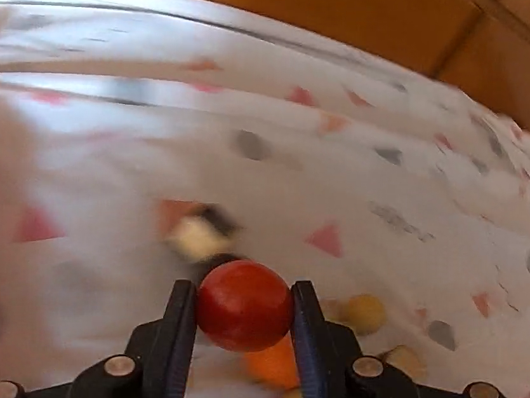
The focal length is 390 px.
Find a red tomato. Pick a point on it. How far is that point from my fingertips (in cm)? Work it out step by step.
Where the fingertips would meet: pixel (239, 291), depth ≈ 13.1 cm
Red tomato: pixel (245, 304), depth ≈ 10.8 cm
Ahead = object depth − fingertip depth = 10.8 − 13.1 = -2.3 cm
Right of the fingertips ≈ 0.2 cm
Down from the fingertips ≈ -0.2 cm
Total distance = √(ahead² + right² + down²) = √((-2.3)² + 0.2² + (-0.2)²) = 2.3 cm
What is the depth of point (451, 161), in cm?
35.6
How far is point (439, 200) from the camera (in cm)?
33.5
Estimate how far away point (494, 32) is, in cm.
39.2
